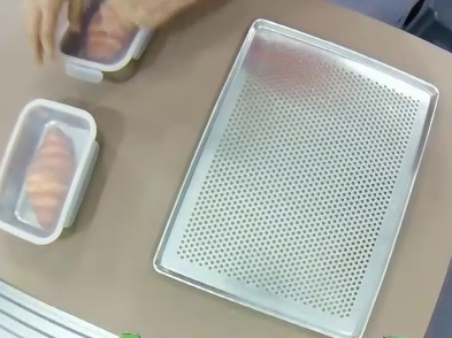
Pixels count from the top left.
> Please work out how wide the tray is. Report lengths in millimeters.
Close to 310 mm.
